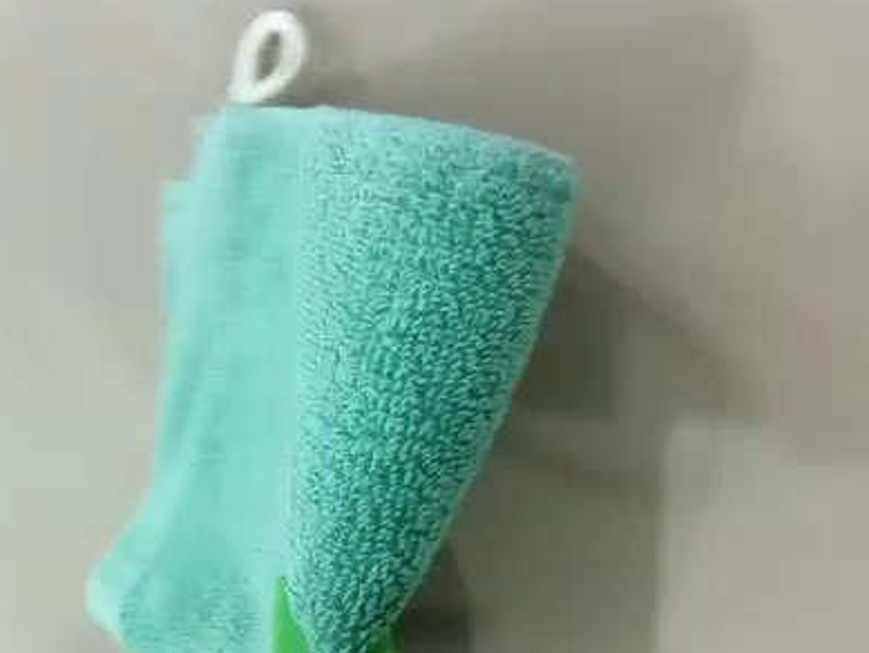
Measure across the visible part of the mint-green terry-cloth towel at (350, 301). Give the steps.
True size ≈ 7.8 cm
Endpoints: (291, 603), (387, 116)
Apparent size = √((387 - 291)² + (603 - 116)²) = 496 px
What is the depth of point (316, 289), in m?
0.119
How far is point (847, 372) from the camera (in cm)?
15.3
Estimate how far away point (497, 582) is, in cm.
22.1
